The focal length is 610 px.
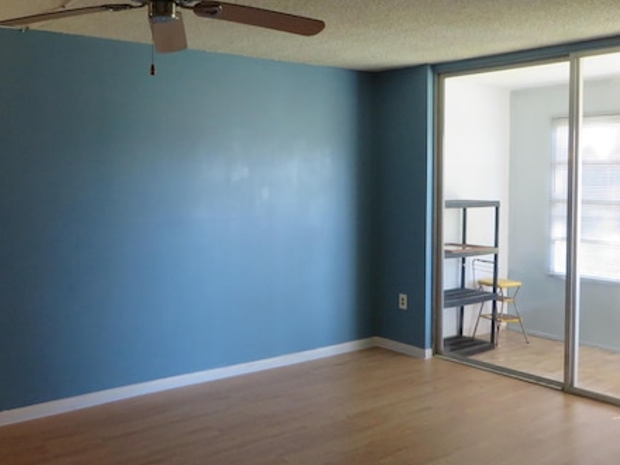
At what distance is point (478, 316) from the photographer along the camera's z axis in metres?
5.78

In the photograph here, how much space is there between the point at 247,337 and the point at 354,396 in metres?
0.92

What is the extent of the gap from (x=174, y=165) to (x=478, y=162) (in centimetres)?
296

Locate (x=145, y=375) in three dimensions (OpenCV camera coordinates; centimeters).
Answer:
(-109, 95, 404)

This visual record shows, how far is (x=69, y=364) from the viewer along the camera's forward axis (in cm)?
370

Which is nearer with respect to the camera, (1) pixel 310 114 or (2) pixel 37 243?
(2) pixel 37 243

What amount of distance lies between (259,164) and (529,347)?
288 cm

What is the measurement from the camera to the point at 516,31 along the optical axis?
12.1 feet

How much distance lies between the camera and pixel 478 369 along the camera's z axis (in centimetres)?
475

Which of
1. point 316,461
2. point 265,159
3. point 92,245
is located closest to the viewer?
point 316,461

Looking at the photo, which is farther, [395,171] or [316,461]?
[395,171]

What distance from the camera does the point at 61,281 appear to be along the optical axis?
3.64 metres

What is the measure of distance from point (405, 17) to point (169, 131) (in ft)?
5.60

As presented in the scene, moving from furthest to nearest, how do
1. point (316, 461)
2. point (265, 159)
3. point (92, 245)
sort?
point (265, 159), point (92, 245), point (316, 461)

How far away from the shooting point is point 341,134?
16.5ft

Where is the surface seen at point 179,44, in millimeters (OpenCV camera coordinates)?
(-503, -726, 2300)

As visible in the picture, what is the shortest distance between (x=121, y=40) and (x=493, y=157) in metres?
3.64

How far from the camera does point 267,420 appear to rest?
12.1ft

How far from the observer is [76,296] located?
370cm

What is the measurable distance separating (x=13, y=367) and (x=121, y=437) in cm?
77

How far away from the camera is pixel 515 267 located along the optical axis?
6035 mm

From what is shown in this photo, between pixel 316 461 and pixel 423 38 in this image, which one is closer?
pixel 316 461

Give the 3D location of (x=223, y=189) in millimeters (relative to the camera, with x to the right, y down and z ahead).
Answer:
(-621, -309, 4323)
